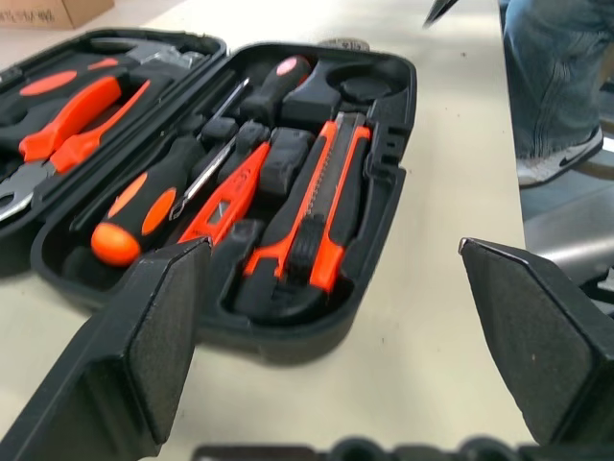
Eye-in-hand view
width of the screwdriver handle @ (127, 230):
24 mm
